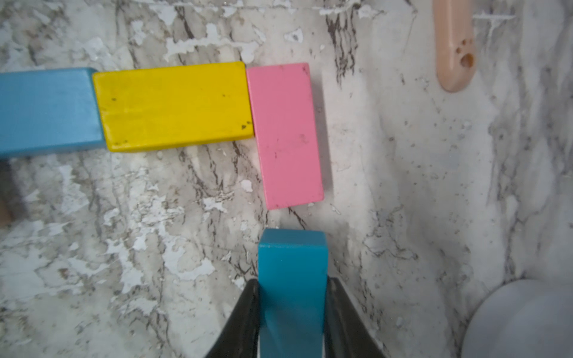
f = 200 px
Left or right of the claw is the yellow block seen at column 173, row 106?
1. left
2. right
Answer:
1
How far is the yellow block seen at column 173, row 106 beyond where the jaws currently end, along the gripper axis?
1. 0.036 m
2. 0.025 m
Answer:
2
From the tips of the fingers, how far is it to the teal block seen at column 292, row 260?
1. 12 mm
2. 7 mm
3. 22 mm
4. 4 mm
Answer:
3
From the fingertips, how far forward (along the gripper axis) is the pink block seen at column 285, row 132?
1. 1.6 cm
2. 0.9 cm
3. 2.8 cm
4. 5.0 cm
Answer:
3
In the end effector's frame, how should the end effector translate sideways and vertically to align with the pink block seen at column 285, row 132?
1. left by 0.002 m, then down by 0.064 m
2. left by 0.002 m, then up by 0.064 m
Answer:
2
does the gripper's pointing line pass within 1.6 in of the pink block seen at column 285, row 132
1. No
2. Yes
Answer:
1
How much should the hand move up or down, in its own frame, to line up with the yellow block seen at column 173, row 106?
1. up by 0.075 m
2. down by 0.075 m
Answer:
1
